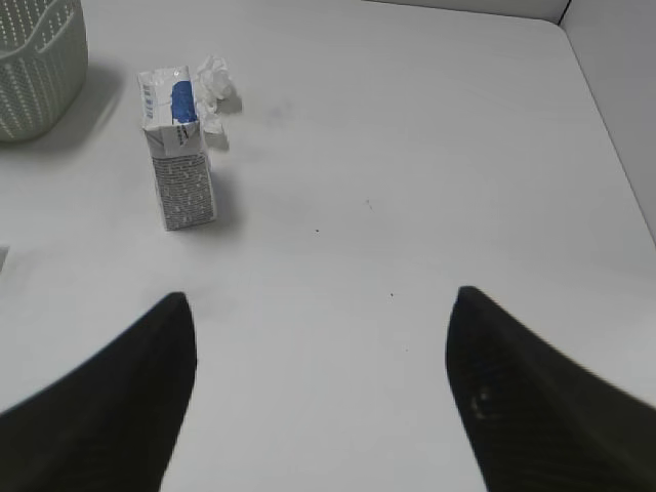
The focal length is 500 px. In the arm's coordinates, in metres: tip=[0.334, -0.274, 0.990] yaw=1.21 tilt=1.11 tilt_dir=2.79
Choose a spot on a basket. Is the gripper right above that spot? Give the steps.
Basket: at (36, 62)
Spot straight below the gripper: below the picture
Error right in the picture ≈ -0.209 m
Error up in the picture ≈ 0.279 m
Picture right, in the arm's axes = (cos(yaw), sin(yaw)) = (cos(1.21), sin(1.21)) = (0.353, 0.936)
Picture up, in the arm's axes = (-sin(yaw), cos(yaw)) = (-0.936, 0.353)
Move = error right * picture right + error up * picture up = -0.209 * (0.353, 0.936) + 0.279 * (-0.936, 0.353) = (-0.335, -0.097) m
Target = tip + move = (0.334, -0.274) + (-0.335, -0.097) = (-0.001, -0.371) m
Length of the move = sqrt((-0.335)^2 + (-0.097)^2) = 0.349 m
Lined up (within 0.02 m)? 0.349 >= 0.02, so no
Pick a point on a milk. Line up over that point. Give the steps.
Milk: at (175, 153)
Spot straight below the gripper: below the picture
Error right in the picture ≈ -0.096 m
Error up in the picture ≈ 0.192 m
Picture right, in the arm's axes = (cos(yaw), sin(yaw)) = (cos(1.21), sin(1.21)) = (0.353, 0.936)
Picture up, in the arm's axes = (-sin(yaw), cos(yaw)) = (-0.936, 0.353)
Move = error right * picture right + error up * picture up = -0.096 * (0.353, 0.936) + 0.192 * (-0.936, 0.353) = (-0.214, -0.022) m
Target = tip + move = (0.334, -0.274) + (-0.214, -0.022) = (0.120, -0.296) m
Length of the move = sqrt((-0.214)^2 + (-0.022)^2) = 0.215 m
Lined up to begin with (within 0.02 m)? 0.215 >= 0.02, so no
